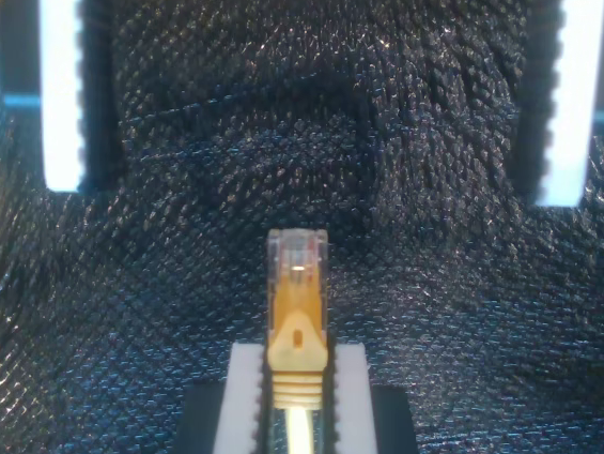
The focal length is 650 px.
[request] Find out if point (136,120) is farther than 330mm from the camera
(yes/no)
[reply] yes
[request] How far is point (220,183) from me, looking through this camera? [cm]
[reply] 46.7cm
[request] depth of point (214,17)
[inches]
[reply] 19.2in
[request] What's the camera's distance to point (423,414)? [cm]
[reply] 43.4cm
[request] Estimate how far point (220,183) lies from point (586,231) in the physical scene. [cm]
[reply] 25.7cm
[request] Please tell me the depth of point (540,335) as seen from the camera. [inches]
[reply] 17.3in
